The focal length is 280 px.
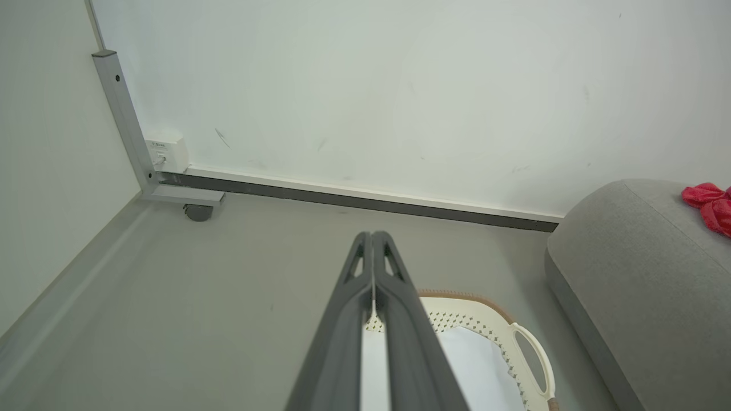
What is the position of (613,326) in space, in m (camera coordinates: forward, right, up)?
(0.491, 0.450, -0.199)

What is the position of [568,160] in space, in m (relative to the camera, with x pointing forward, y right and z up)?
(0.768, 0.565, 0.162)

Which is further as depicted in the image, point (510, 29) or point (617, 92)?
point (617, 92)

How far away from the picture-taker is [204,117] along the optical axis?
0.70 metres

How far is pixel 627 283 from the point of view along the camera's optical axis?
1.553 ft

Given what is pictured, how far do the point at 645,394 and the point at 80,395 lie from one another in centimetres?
89.0

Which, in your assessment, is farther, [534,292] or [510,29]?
[534,292]

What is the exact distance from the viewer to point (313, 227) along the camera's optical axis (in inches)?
30.41

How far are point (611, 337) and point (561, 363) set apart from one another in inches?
4.96

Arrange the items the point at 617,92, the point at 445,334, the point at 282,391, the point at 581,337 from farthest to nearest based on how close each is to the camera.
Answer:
the point at 617,92 > the point at 581,337 > the point at 445,334 > the point at 282,391

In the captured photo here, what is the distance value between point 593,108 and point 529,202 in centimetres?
29.8

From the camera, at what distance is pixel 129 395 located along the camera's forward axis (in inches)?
16.21

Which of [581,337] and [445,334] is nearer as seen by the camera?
[445,334]

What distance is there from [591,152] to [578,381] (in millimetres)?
586

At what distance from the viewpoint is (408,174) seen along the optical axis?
0.80 metres

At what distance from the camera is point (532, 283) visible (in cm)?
74.0

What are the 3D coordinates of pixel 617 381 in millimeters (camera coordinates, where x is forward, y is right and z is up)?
(478, 452, -294)

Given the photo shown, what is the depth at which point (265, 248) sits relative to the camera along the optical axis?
68.6 centimetres

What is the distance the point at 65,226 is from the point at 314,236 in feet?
1.58

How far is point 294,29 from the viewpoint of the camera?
1.905 ft

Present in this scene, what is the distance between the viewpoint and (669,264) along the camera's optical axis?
0.42 m

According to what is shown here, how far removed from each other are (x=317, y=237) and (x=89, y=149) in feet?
1.62

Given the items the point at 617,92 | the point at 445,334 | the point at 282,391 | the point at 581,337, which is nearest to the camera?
the point at 282,391
